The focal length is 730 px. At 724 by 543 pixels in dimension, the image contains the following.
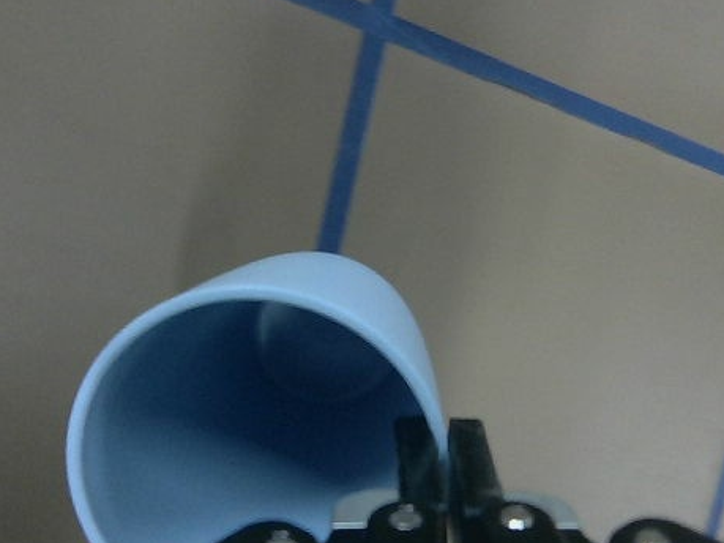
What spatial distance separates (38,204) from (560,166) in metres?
0.200

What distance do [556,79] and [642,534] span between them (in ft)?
0.758

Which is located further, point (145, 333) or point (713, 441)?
point (713, 441)

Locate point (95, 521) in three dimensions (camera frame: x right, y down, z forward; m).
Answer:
(-0.053, 0.050, 0.145)

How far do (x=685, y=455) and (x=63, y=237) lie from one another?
0.901ft

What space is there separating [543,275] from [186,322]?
16.3 cm

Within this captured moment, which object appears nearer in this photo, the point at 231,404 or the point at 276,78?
the point at 231,404

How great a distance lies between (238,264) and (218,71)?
0.226 ft

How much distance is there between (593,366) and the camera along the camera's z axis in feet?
1.018

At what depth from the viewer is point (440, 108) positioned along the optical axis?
0.940ft

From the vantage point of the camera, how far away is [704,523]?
328 millimetres

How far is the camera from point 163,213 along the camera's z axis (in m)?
0.261

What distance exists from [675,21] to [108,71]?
0.234m

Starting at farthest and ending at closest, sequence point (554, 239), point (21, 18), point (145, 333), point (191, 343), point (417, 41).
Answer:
1. point (554, 239)
2. point (417, 41)
3. point (21, 18)
4. point (191, 343)
5. point (145, 333)

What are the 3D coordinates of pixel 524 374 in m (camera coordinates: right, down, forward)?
(0.067, 0.043, 0.301)

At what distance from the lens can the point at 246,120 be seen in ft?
0.876

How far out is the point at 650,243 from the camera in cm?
31.8

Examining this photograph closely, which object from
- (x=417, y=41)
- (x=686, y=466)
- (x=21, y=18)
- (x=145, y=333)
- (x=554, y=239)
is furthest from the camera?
(x=686, y=466)

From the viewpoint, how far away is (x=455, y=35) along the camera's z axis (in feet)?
0.940

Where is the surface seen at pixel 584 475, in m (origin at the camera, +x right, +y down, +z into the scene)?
(0.096, 0.088, 0.310)

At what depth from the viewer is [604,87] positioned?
306mm

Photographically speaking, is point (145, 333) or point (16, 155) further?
point (16, 155)

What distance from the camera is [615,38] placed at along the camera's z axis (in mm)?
307
